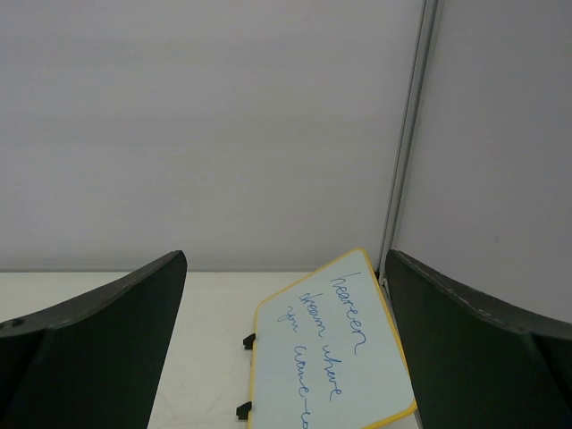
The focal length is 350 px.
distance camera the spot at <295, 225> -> around 0.905 m
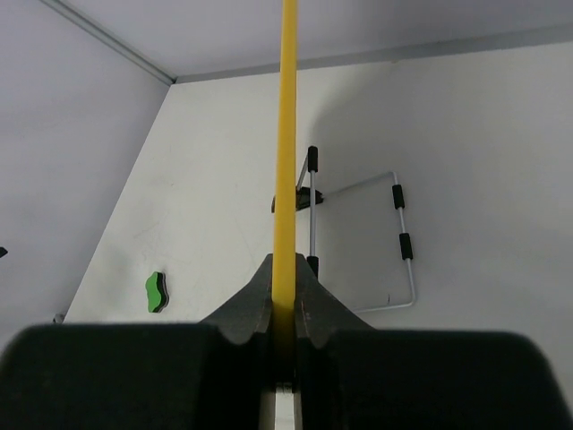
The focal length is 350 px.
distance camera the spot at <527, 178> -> around 0.303 m
